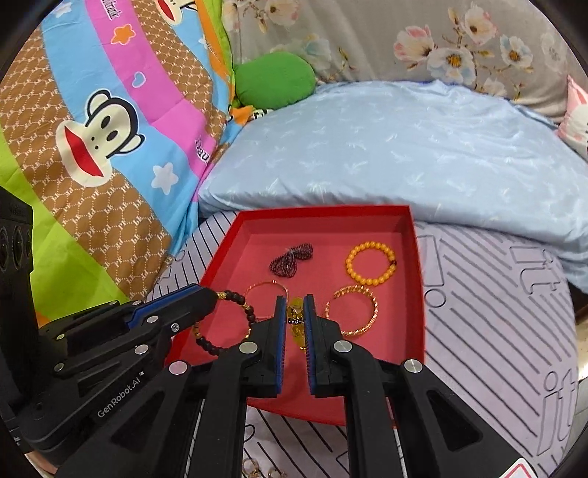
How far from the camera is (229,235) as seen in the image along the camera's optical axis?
0.305 m

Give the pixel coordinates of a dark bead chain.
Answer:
[290,259]

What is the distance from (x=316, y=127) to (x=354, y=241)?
1.213 ft

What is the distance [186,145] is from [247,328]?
39.1 cm

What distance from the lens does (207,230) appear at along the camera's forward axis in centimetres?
40.4

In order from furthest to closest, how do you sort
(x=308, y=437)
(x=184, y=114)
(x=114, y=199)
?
(x=184, y=114), (x=114, y=199), (x=308, y=437)

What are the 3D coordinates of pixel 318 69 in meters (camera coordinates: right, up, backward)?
(0.105, 0.783, -0.775)

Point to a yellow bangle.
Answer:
(297, 324)

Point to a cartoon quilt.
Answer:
(92,129)

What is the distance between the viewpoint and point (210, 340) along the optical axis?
24.9 centimetres

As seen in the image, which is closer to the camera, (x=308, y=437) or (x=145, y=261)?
(x=308, y=437)

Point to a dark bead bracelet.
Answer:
[235, 320]

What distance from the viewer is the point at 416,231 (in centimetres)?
27.7

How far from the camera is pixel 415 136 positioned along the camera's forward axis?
0.390 metres

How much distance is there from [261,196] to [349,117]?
357 millimetres

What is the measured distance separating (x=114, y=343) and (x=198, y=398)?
0.049 meters

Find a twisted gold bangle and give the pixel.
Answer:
(355, 313)

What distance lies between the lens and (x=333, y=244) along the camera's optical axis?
0.302 metres

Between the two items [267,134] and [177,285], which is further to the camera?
[267,134]

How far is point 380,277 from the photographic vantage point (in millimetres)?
243

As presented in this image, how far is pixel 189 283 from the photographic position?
0.324 meters

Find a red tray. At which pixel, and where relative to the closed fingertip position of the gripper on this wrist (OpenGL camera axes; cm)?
[320, 215], offset (3.2, 7.8, -16.9)

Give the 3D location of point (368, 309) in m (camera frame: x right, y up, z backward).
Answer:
(0.079, -0.066, -0.228)
